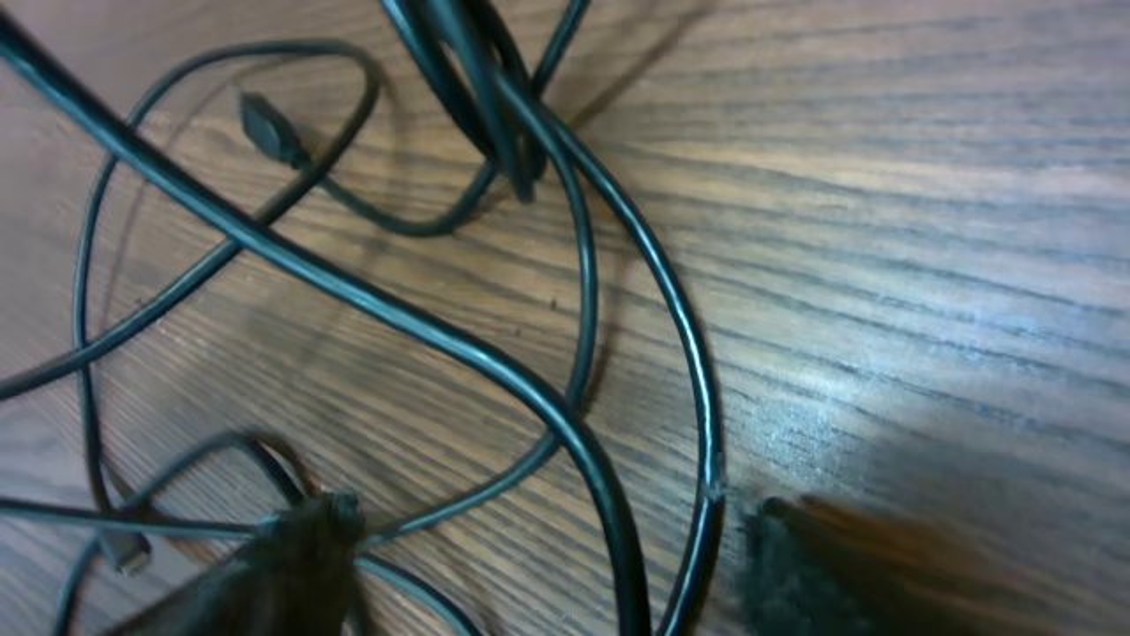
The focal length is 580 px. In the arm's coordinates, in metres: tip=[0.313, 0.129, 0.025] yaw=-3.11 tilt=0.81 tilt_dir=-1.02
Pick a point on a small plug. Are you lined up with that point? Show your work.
Small plug: at (269, 129)
Going straight down, the gripper lands at: (634, 510)
Error right in the picture ≈ -0.126 m
Error up in the picture ≈ 0.121 m
Picture right, in the arm's axes = (cos(yaw), sin(yaw)) = (cos(-3.11), sin(-3.11)) = (-1.000, -0.032)
Picture up, in the arm's axes = (-sin(yaw), cos(yaw)) = (0.032, -1.000)
Move = error right · picture right + error up · picture up = -0.126 · (-1.000, -0.032) + 0.121 · (0.032, -1.000) = (0.130, -0.117) m
New position = tip + move = (0.313, 0.129) + (0.130, -0.117) = (0.443, 0.012) m
Distance to move = √(0.130² + (-0.117)²) = 0.175 m
Lined up (within 0.02 m)? 0.175 ≥ 0.02, so no
